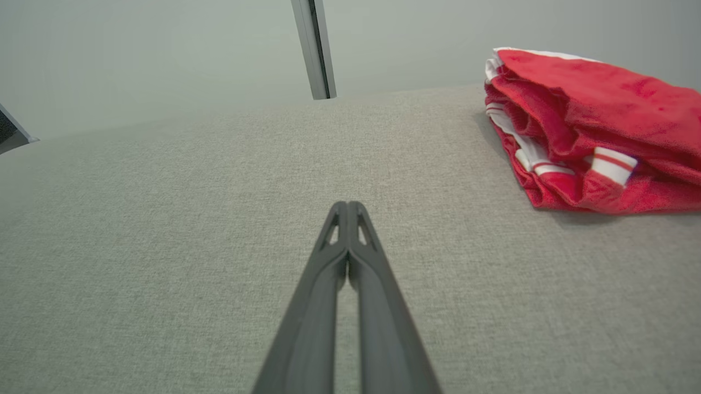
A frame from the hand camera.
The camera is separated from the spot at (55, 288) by 20 centimeters.
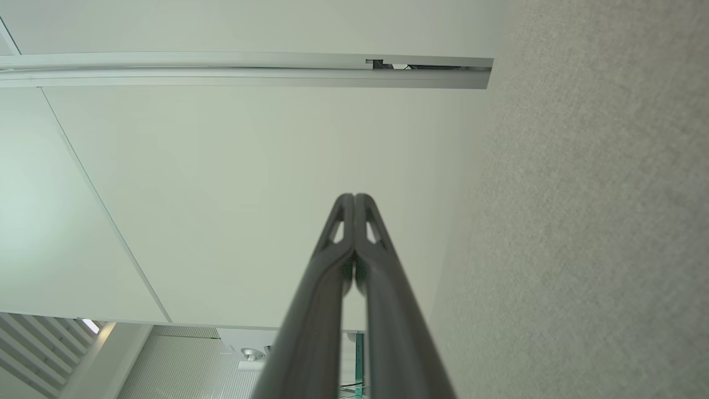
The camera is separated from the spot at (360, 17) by 57 centimeters.
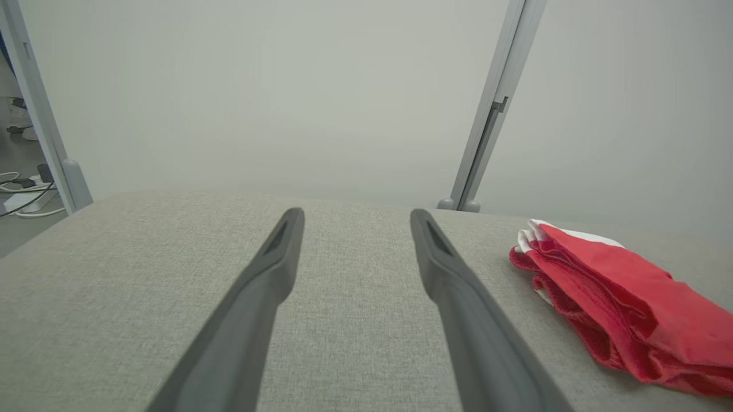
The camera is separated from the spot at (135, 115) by 65 centimeters.
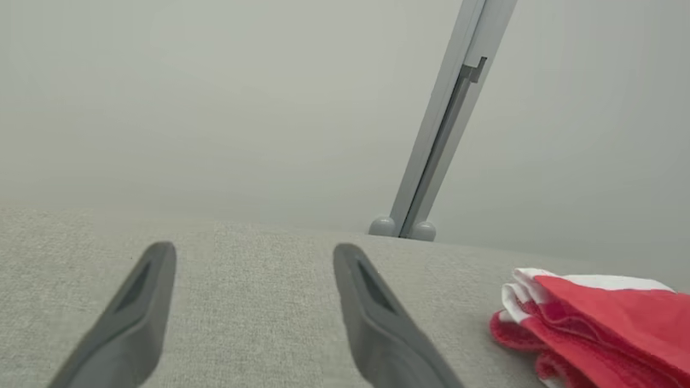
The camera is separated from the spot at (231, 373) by 21 centimeters.
